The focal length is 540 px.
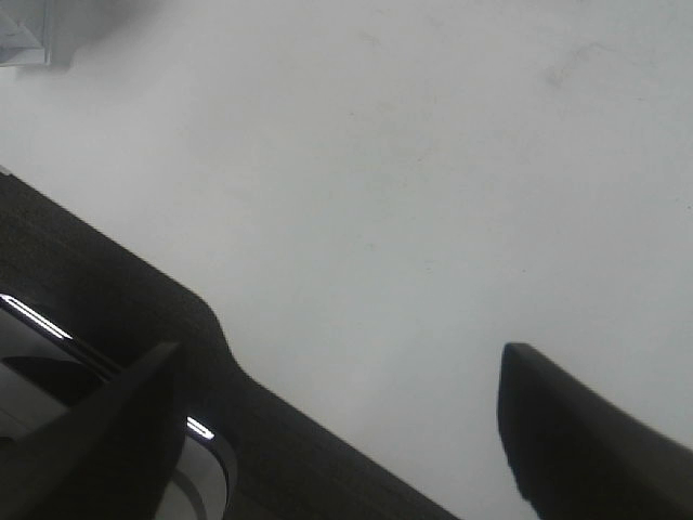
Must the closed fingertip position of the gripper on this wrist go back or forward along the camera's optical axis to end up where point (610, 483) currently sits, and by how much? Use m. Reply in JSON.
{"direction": "back", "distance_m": 0.041}

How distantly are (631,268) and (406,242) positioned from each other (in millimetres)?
160

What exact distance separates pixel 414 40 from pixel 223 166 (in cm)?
17.4

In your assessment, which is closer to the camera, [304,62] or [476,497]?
[476,497]

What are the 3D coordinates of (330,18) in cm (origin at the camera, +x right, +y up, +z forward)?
(-1.2, 16.7, 41.2)

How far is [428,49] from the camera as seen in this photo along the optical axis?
1.354 feet

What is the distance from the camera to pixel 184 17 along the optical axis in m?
0.40

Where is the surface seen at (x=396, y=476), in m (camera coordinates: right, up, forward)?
(0.032, -0.152, 0.347)

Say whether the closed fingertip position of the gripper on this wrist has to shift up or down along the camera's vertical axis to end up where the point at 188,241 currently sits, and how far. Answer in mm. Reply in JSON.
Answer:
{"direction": "up", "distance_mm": 30}

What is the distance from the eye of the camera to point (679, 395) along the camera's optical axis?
367 mm

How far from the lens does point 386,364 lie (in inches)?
14.03

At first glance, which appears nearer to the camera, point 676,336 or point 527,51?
point 676,336

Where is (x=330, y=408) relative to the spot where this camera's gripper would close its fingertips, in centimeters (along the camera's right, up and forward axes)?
(-1.1, -7.9, 23.1)

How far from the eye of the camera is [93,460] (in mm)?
75

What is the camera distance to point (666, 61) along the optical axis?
425 mm

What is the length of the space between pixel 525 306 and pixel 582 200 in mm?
90

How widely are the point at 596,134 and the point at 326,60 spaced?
208mm

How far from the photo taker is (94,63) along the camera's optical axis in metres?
0.39

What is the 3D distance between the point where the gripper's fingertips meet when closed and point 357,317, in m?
0.24

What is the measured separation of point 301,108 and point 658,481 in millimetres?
355

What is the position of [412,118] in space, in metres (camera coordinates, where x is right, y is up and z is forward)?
(0.048, 0.088, 0.398)

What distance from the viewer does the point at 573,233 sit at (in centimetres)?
38.6

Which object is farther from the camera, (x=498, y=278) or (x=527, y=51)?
(x=527, y=51)

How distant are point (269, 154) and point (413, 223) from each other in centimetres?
11.4

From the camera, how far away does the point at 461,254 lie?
1.236ft
